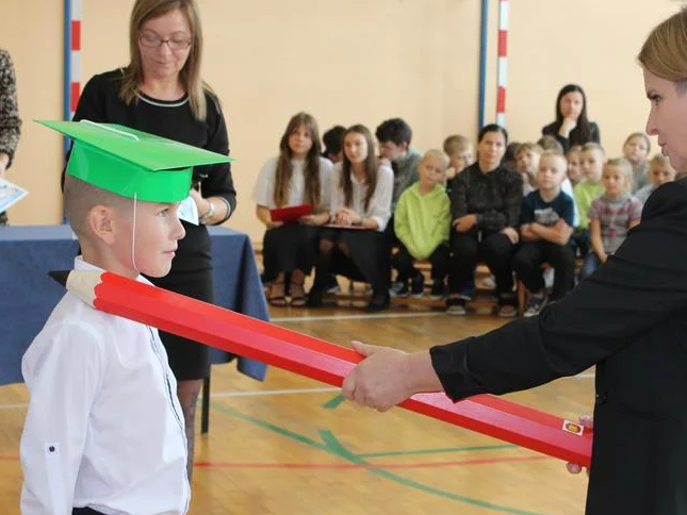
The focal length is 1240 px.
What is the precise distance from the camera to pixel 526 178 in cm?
907

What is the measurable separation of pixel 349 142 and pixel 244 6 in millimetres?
2527

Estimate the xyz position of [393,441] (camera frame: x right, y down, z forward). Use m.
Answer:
(0.21, 0.76, 5.11)

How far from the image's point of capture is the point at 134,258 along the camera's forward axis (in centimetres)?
238

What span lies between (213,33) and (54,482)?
886 centimetres

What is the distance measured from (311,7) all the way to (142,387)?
29.1ft

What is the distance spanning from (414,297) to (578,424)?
6738mm

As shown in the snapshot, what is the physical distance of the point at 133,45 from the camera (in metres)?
3.27

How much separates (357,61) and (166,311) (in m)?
9.13

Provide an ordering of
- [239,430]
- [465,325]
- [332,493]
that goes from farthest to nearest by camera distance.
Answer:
[465,325]
[239,430]
[332,493]

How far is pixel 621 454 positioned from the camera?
1.82 m

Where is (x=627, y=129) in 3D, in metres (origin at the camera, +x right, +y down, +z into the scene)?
(2.70, -1.22, 11.60)

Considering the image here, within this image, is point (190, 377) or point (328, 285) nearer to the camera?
point (190, 377)

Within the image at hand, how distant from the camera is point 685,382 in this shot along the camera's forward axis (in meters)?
1.76

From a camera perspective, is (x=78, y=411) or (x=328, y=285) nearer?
(x=78, y=411)

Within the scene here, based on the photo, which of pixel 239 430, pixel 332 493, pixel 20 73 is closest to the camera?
pixel 332 493

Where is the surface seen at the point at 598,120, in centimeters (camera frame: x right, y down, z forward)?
(241, -129, 1155)

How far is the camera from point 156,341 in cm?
244

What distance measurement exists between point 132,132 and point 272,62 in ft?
28.1

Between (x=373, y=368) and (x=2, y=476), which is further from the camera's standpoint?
(x=2, y=476)

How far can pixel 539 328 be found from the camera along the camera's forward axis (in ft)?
6.00

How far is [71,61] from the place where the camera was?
1024 centimetres

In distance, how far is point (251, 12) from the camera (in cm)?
1072
